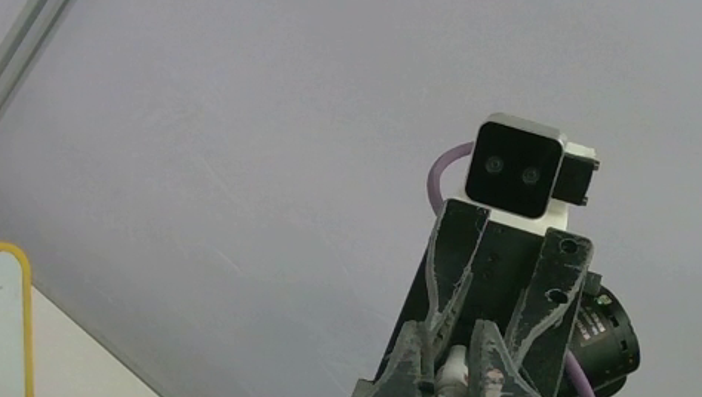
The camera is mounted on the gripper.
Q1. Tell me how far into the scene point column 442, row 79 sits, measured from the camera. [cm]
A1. 75.8 cm

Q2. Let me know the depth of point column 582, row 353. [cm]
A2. 31.7 cm

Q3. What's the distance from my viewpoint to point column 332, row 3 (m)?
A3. 0.788 m

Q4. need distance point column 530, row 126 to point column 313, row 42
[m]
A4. 0.533 m

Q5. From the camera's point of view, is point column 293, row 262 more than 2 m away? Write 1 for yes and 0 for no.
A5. 0

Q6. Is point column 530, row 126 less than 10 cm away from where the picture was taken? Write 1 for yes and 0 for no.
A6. 0

